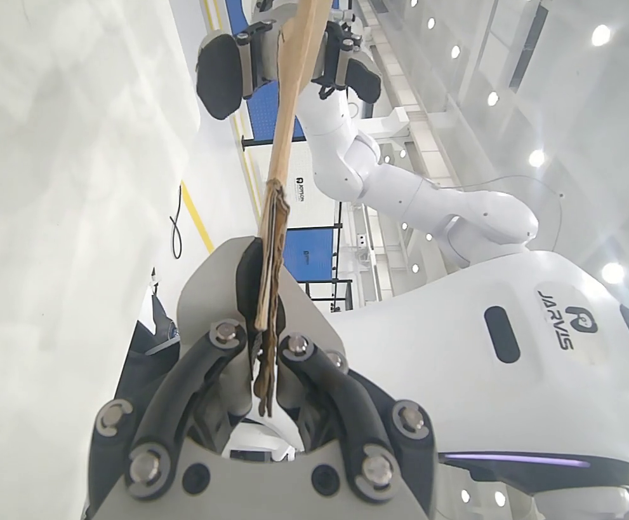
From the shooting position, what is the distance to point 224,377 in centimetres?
8.3

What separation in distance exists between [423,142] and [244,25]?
4.258m

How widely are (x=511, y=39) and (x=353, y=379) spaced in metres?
5.974

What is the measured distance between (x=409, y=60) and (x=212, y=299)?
7.627 m

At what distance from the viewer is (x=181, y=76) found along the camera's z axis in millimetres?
523

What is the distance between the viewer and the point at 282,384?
0.299ft

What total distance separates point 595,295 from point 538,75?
5277 mm

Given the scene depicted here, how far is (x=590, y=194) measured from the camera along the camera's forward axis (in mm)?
3882

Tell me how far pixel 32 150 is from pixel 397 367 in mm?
457

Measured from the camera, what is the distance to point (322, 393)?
0.257 ft

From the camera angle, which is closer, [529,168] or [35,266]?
[35,266]

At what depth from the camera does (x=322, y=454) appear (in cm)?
6.4

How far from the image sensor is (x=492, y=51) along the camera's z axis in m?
4.777

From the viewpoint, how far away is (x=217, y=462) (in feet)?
0.190

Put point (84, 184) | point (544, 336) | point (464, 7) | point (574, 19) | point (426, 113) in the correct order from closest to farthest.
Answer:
point (84, 184) → point (544, 336) → point (574, 19) → point (464, 7) → point (426, 113)

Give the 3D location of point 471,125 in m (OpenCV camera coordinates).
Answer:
(2.627, -2.261, 5.500)

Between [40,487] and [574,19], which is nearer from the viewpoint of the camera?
[40,487]

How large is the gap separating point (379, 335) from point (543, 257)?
0.242 metres

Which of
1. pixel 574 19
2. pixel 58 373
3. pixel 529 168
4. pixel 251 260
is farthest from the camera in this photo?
pixel 529 168

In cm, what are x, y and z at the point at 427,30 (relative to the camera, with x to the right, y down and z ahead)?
(215.9, -435.9, 602.6)

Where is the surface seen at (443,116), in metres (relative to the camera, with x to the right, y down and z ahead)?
(2.299, -2.568, 5.811)

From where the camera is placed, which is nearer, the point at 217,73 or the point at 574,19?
the point at 217,73

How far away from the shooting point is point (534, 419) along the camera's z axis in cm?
33.5
